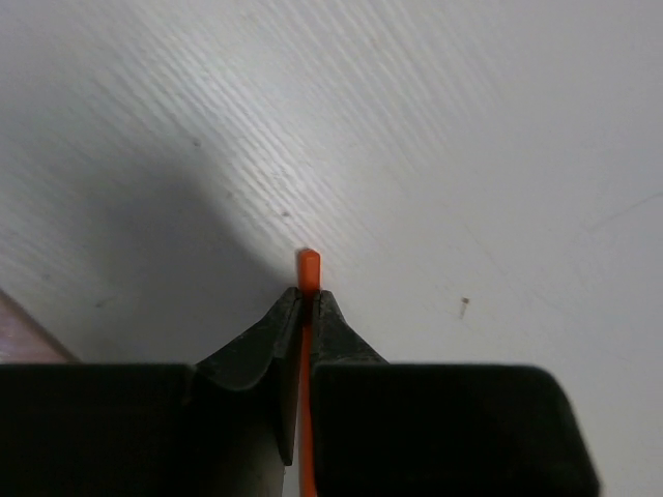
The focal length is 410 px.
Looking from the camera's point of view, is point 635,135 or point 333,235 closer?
point 333,235

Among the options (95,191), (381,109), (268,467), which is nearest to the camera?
(268,467)

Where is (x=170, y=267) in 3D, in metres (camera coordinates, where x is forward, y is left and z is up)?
(0.135, 0.051, -0.005)

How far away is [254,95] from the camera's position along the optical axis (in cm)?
13.1

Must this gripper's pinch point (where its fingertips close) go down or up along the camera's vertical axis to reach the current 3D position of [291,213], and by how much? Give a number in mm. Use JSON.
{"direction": "up", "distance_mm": 30}

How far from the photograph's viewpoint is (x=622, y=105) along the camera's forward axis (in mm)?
180

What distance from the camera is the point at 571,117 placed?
0.173 meters

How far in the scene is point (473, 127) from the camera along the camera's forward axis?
0.159 meters

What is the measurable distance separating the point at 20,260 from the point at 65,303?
0.018m

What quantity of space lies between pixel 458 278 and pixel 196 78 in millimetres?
126

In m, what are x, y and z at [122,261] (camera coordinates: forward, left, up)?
(0.130, 0.064, -0.003)

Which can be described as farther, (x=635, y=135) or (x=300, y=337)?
(x=635, y=135)

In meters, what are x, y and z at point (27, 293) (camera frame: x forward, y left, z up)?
(0.123, 0.091, -0.013)

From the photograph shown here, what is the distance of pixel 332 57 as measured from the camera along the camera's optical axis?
0.136 metres

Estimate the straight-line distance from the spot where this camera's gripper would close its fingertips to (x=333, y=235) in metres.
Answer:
0.025

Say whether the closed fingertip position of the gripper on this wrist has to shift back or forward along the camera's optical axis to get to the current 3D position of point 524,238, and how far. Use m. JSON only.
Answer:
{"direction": "forward", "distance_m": 0.030}

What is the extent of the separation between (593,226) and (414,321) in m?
0.100

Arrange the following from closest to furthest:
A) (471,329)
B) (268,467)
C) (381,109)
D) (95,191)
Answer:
1. (268,467)
2. (95,191)
3. (381,109)
4. (471,329)

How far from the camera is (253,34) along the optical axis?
127mm

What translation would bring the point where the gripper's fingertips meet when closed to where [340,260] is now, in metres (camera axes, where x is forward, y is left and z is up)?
(0.004, -0.012, 0.014)

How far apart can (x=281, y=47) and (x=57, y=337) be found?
117 millimetres

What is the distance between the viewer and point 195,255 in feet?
0.447

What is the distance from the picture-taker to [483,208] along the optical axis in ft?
0.554

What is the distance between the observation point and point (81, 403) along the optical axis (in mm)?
32

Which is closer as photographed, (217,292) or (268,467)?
(268,467)

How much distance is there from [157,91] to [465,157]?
0.374ft
